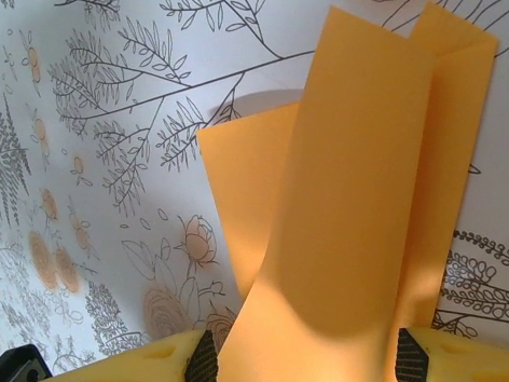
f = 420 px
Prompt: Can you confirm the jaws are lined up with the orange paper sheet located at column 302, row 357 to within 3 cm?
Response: Yes.

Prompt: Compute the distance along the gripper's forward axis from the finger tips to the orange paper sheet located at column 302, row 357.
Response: 0.3 in.

